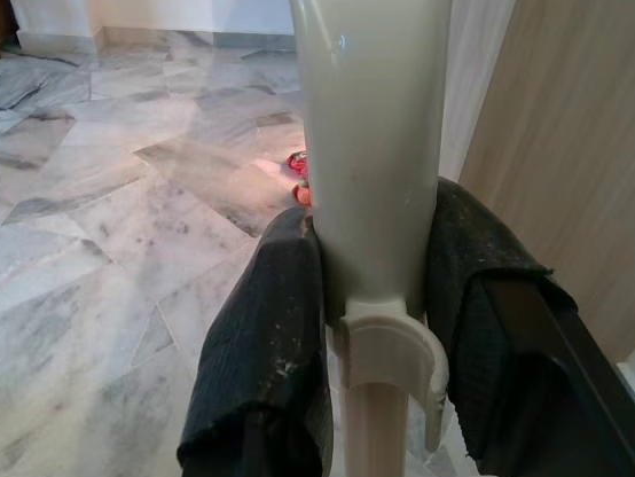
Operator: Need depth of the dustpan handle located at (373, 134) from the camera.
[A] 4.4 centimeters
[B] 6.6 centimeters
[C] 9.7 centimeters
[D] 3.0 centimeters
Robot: B
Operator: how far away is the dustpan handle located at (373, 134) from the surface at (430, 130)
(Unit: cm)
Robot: 0.9 centimeters.
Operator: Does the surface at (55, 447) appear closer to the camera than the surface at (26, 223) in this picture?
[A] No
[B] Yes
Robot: B
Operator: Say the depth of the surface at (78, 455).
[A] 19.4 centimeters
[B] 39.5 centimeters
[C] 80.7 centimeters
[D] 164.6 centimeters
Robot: C
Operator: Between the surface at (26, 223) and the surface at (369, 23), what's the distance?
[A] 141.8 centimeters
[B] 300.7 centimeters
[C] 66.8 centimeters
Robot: A
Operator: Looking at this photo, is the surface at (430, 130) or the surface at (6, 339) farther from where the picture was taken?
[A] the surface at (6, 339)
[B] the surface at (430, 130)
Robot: A
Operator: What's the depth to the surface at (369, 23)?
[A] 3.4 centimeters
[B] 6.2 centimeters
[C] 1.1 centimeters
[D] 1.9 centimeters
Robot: B
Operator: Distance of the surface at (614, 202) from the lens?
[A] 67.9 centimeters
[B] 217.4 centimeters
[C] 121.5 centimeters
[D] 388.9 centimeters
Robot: A
